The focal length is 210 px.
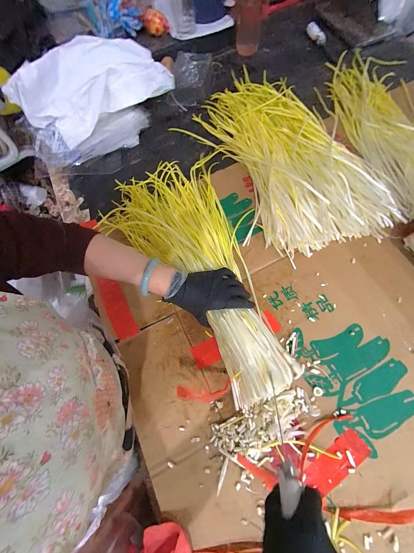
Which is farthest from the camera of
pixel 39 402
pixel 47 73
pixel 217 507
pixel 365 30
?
pixel 365 30

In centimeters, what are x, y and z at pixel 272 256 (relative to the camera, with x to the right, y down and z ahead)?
(14.8, -4.4, 48.3)

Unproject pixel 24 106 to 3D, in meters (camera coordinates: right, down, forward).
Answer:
(-0.485, -0.449, 0.568)

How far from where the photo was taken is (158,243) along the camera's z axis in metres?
0.459

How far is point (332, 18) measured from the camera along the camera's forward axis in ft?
2.159

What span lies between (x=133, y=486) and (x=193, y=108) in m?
1.018

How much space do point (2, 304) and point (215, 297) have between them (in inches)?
11.06

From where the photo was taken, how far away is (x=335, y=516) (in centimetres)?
33.2

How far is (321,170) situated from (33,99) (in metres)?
0.756

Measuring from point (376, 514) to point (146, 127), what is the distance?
948mm

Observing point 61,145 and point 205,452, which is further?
point 61,145

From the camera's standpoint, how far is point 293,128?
20.65 inches

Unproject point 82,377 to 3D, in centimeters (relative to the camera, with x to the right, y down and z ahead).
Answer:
(-12.3, 10.0, 21.2)

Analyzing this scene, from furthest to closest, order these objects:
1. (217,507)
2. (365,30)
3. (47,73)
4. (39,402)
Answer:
(365,30)
(47,73)
(217,507)
(39,402)

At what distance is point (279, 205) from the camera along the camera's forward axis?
472 millimetres

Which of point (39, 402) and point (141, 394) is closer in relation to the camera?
point (39, 402)

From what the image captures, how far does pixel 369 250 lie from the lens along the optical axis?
460 millimetres

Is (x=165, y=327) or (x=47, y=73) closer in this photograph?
(x=165, y=327)

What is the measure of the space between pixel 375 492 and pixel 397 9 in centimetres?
139.9

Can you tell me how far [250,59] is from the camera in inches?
29.00

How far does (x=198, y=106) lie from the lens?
649mm

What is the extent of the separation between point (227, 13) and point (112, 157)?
61.7cm

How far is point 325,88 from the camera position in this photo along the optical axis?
2.121 feet
